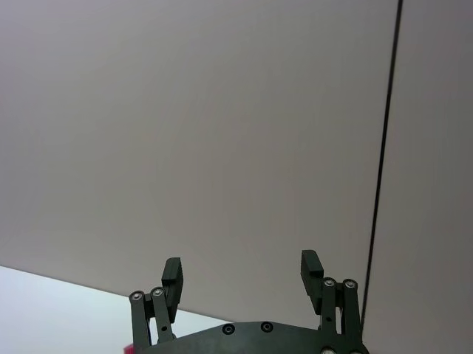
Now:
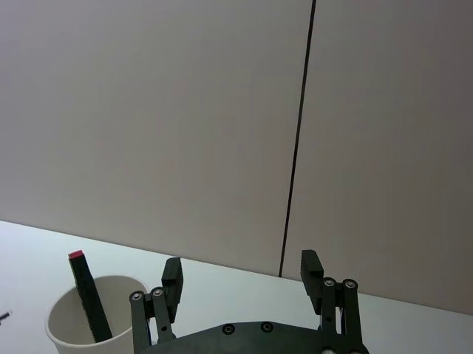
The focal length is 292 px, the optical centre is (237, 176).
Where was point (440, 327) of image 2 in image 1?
out of view
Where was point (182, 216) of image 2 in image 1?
[247, 286]
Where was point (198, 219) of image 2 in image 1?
[266, 290]
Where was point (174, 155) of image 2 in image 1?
[239, 217]
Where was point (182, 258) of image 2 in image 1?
hidden
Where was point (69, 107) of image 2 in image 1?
[127, 166]
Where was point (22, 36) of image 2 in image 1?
[86, 99]
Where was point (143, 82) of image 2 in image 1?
[206, 139]
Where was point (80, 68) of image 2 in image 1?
[141, 126]
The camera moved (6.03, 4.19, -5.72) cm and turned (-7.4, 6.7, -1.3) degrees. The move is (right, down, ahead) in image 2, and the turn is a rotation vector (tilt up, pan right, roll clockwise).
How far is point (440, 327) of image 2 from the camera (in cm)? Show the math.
In image 1: out of view, so can't triangulate
Depth by eye: about 48.0 cm
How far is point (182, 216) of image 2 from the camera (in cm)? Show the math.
In image 1: (247, 286)
Lens distortion: small
Corrected for the turn = (247, 286) rotated by (7.4, -6.7, 1.3) degrees = (211, 245)
Shift in x = 211 - 182 = 29 px
Pixels from centre = 211 - 237 = -26 px
Depth = (focal length * move right - pixels from centre * move ahead) / shift = (292 * 6.03 - (-26) * (-5.72)) / 29 = (1760.76 - 148.72) / 29 = 1612.04 / 29 = 55.6 cm
